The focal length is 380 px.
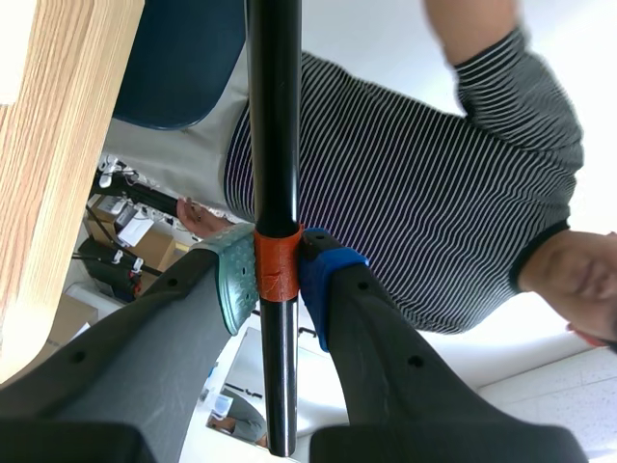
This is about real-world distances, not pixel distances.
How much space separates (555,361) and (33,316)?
2.24 m

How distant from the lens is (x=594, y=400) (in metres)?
1.63

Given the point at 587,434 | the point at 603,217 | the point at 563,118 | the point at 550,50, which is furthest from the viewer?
the point at 587,434

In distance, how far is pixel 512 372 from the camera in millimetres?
2150

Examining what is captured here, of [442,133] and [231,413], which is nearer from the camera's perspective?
[442,133]

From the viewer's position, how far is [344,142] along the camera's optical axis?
59.4 cm

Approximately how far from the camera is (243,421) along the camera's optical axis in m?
2.17

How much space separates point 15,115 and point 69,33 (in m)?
0.08

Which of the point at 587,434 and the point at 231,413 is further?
the point at 231,413

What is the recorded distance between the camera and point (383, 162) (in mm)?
587

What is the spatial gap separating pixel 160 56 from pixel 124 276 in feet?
5.66

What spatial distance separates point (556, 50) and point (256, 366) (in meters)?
2.13

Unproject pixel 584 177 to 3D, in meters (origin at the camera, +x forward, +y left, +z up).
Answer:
(1.164, -0.844, 0.164)

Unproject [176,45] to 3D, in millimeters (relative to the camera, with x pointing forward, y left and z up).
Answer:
(456, 168, 224)

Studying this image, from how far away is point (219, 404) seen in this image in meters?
2.17

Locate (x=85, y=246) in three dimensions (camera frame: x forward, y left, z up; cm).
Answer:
(184.0, 112.9, -8.4)

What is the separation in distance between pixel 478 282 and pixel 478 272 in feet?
0.06

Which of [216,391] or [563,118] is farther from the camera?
[216,391]

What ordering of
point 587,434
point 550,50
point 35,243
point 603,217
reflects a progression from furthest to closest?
point 587,434, point 603,217, point 550,50, point 35,243

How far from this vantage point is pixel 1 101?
18.7cm

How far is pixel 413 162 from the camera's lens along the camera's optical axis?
0.58 metres

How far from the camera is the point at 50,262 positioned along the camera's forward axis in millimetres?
416
